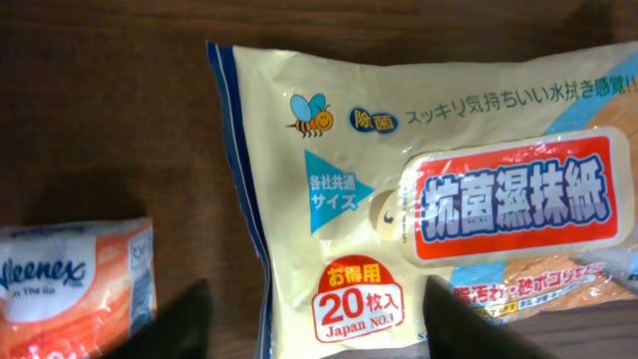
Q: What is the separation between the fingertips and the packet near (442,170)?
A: roughly 7.0 cm
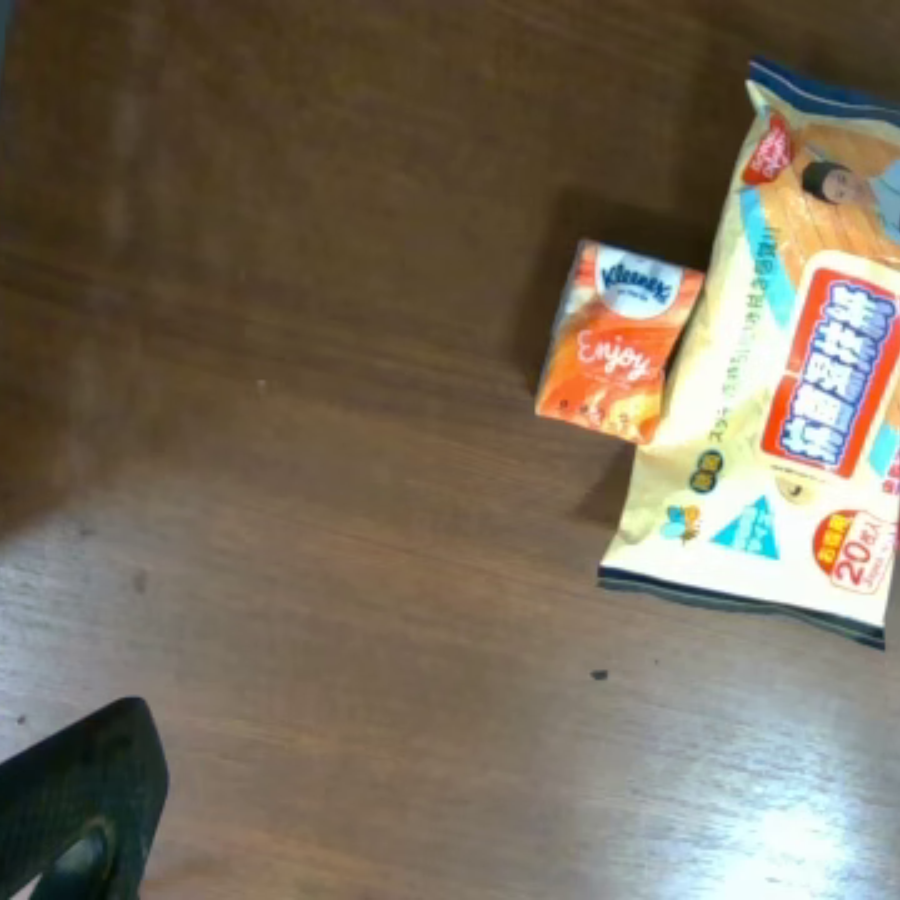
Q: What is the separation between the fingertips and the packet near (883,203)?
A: roughly 29.2 cm
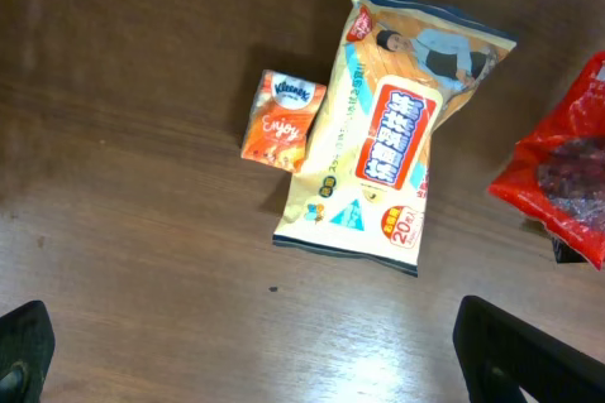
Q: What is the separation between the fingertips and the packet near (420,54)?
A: roughly 29.2 cm
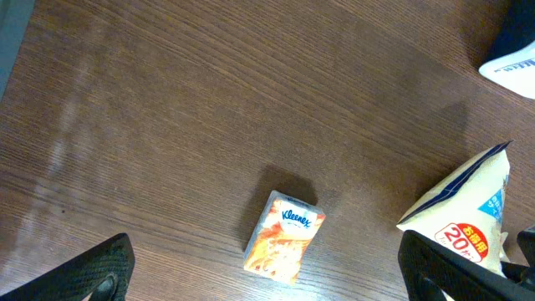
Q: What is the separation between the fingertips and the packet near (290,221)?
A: roughly 14.7 cm
